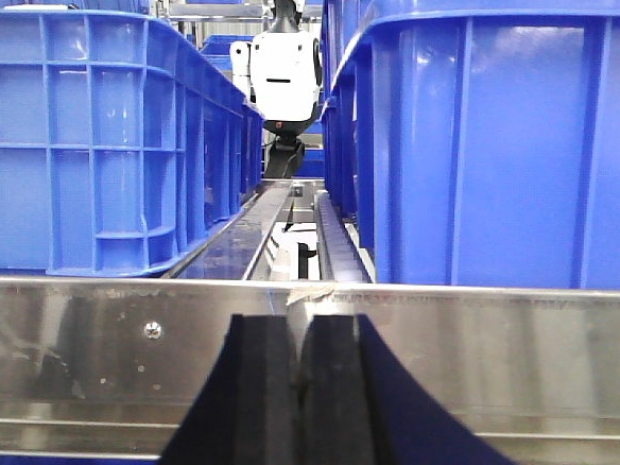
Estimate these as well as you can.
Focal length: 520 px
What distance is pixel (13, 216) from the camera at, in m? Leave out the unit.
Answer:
0.318
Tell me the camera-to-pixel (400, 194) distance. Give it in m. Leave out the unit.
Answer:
0.277
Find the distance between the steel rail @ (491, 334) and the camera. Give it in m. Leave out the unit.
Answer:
0.277
